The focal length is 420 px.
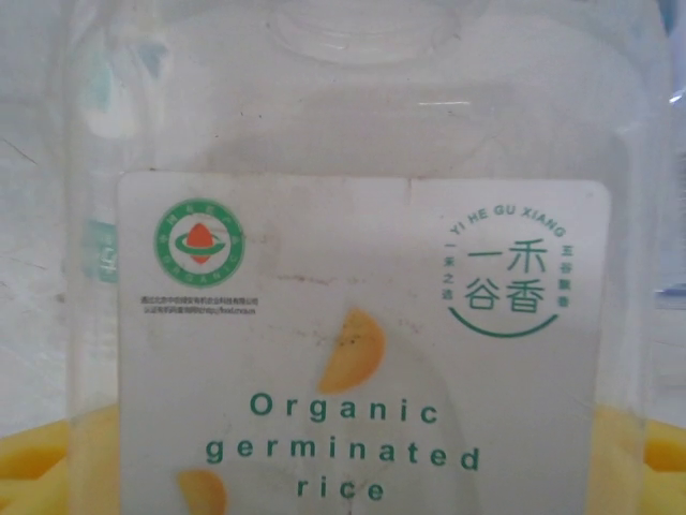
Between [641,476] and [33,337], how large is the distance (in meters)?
0.21

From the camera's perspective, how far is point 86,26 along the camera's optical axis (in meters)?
0.19

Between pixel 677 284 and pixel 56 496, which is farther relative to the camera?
pixel 677 284

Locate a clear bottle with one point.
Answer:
[364, 322]

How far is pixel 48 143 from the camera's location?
184 millimetres

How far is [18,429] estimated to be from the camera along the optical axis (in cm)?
17.9

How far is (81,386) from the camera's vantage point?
0.586 feet

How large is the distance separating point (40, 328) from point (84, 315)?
2.1 cm

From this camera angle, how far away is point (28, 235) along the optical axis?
182mm

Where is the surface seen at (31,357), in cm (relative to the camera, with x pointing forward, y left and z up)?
(18.1, 13.2, -4.3)

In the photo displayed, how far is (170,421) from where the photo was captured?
0.04m

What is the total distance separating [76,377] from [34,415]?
25mm

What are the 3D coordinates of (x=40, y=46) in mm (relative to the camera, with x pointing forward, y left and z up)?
(186, 132, 94)

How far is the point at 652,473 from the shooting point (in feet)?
0.20

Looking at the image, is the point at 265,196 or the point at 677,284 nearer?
the point at 265,196

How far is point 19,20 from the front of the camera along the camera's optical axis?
0.609 ft

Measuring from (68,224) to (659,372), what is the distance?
273 mm
